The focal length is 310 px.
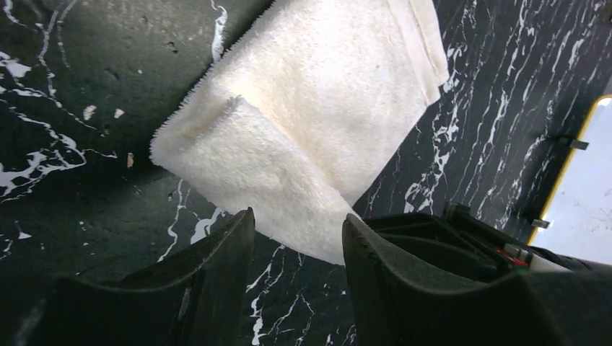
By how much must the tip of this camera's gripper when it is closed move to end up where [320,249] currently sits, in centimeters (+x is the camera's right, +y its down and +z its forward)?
(1.4, 2.4, 3.2)

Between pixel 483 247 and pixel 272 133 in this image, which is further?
pixel 483 247

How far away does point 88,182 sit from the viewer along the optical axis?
150mm

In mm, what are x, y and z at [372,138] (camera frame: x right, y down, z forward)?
(55, -29, 238)

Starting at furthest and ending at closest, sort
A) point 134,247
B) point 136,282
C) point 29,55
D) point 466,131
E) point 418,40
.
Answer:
1. point 466,131
2. point 418,40
3. point 134,247
4. point 29,55
5. point 136,282

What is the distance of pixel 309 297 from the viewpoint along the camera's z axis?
28.3 centimetres

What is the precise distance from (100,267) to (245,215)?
98 millimetres

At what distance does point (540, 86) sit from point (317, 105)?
389 millimetres

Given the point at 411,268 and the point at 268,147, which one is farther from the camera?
the point at 268,147

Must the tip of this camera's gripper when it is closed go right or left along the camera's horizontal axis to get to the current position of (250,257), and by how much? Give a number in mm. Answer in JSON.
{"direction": "left", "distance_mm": 20}

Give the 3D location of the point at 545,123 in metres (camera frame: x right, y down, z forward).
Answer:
(0.379, -0.081, 0.476)

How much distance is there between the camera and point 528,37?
348mm

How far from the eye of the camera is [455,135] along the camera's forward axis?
13.04 inches

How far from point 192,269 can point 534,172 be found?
0.619 meters

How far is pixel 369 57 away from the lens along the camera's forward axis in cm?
20.8

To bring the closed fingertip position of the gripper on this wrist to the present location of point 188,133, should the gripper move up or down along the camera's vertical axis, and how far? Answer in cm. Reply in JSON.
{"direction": "up", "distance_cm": 3.9}

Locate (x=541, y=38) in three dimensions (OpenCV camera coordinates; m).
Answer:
(0.288, -0.164, 0.367)

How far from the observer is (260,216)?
162mm

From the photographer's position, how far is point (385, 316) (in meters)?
0.066

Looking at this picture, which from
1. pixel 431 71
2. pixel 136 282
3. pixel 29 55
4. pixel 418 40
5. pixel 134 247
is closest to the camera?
pixel 136 282

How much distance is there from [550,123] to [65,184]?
61.6 cm

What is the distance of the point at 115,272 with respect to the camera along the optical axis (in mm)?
173

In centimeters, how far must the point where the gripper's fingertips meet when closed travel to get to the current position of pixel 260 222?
2.4

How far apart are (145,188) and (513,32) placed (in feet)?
1.251

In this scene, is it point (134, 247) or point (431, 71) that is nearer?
point (134, 247)

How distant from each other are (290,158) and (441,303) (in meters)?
0.110

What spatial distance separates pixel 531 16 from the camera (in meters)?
0.336
